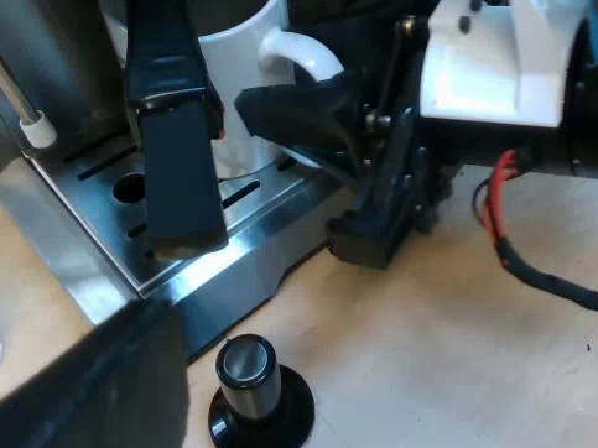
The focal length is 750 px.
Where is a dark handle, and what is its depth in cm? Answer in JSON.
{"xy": [173, 102], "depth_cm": 22.5}
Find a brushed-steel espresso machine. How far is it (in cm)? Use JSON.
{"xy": [61, 154], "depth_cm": 38.9}
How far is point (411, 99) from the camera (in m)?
0.266
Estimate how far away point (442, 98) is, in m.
0.262
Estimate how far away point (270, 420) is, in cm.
34.0
